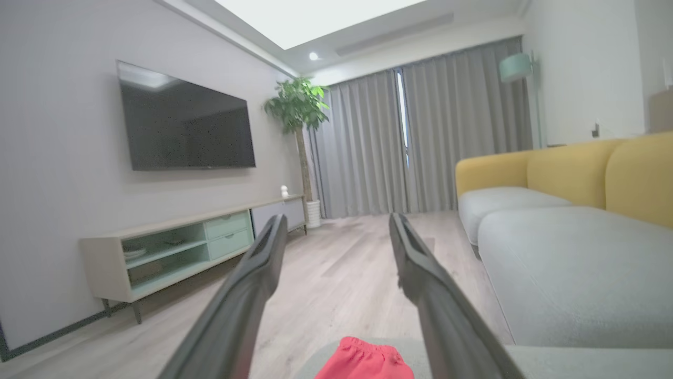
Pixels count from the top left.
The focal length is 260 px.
Grasp planning: width of the wall-mounted screen, in meters?

0.72 m

For the yellow-backed sofa and the wall-mounted screen, whose distance to the camera is larger?

the wall-mounted screen

Estimate depth: the low cabinet. I need it in meters.

1.67 m

Please compute the straight-line distance between the wall-mounted screen and the yellow-backed sofa. I need it in meters.

2.69 m

